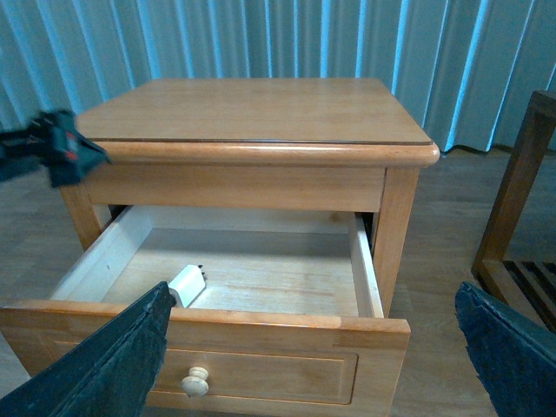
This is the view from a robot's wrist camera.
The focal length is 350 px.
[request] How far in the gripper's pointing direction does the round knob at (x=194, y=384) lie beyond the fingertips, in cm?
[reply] 10.8 centimeters ahead.
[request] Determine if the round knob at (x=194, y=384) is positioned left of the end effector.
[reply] Yes
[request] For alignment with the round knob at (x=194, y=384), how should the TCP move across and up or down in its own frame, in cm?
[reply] It's 8.2 centimeters left and 21.0 centimeters down.
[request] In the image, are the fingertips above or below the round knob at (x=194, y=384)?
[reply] The fingertips appear above the round knob at (x=194, y=384) in the image.
